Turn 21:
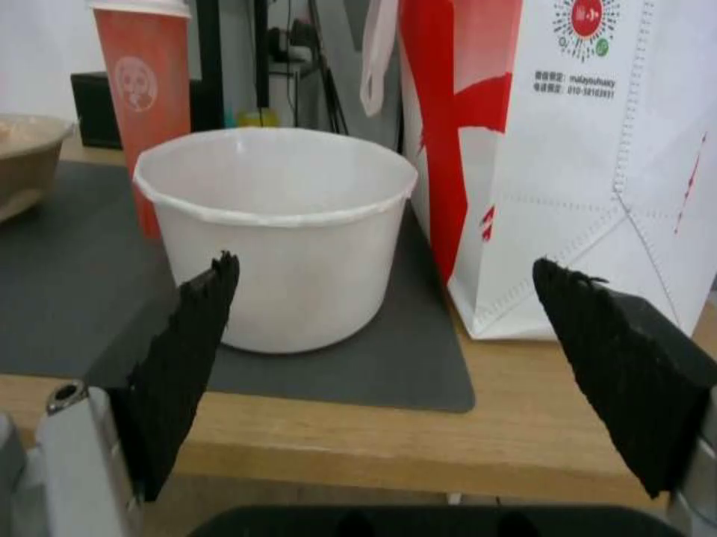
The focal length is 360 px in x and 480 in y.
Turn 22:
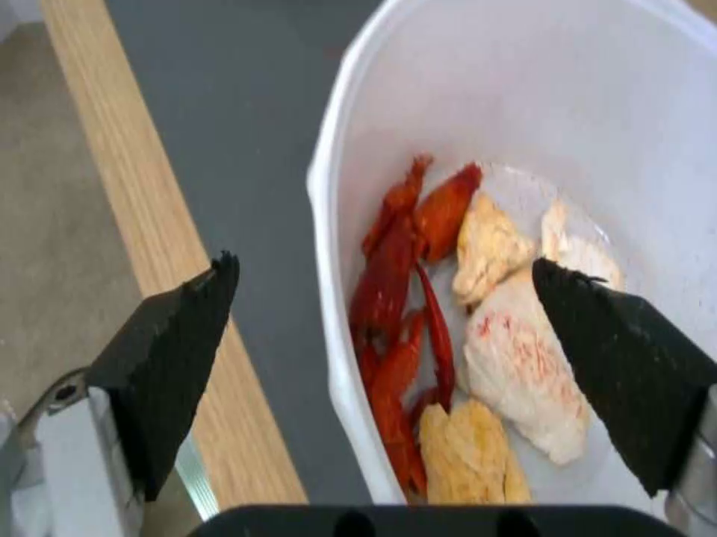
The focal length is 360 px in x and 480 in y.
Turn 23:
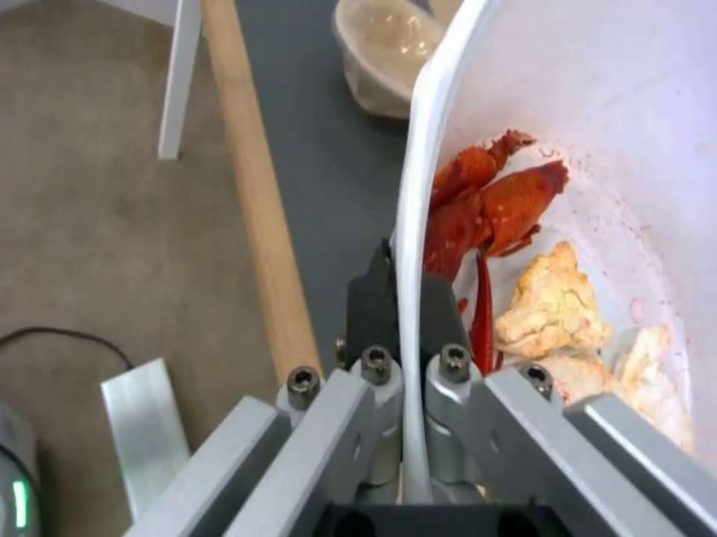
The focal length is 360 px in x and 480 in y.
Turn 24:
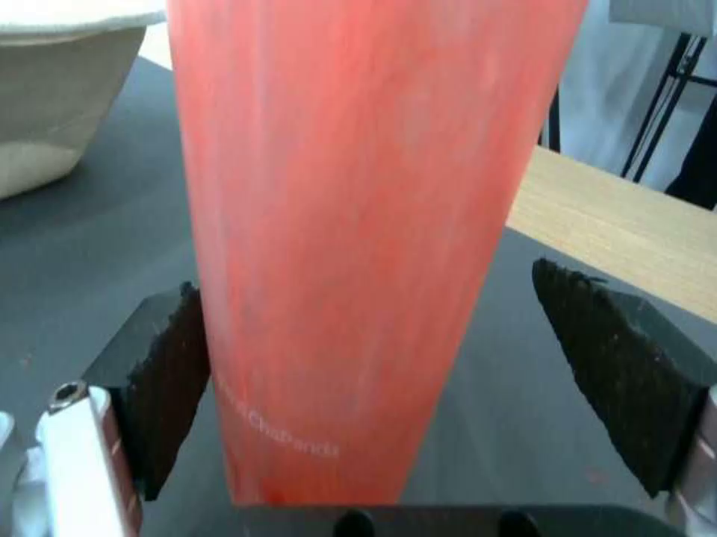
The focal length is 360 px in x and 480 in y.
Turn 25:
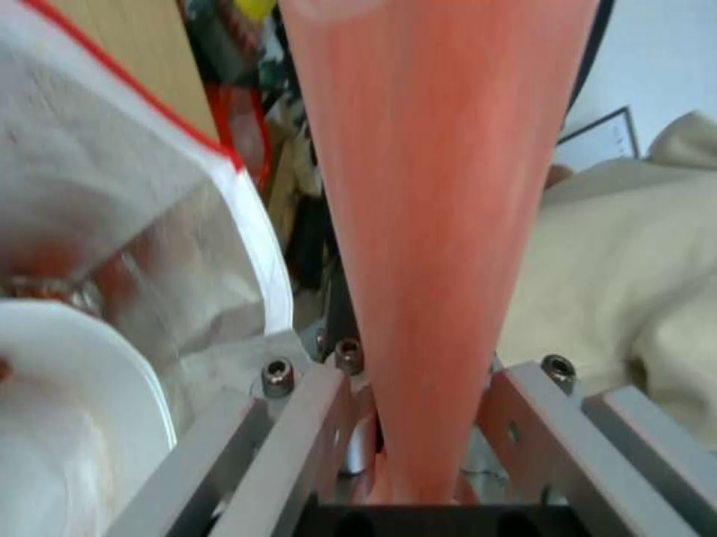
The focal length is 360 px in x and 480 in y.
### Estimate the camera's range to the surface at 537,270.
~0.581 m

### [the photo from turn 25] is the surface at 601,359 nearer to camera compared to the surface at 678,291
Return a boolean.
false

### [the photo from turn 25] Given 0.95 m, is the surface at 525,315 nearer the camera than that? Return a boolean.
true

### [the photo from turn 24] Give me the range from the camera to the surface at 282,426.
~0.074 m

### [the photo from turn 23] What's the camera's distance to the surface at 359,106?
~0.488 m

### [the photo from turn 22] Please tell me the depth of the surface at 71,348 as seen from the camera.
~0.859 m

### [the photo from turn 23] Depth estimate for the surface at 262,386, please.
~1.054 m

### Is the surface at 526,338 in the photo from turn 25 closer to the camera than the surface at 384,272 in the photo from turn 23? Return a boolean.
false

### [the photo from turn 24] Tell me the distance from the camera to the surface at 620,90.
~1.833 m

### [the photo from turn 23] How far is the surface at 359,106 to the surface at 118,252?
~0.848 m

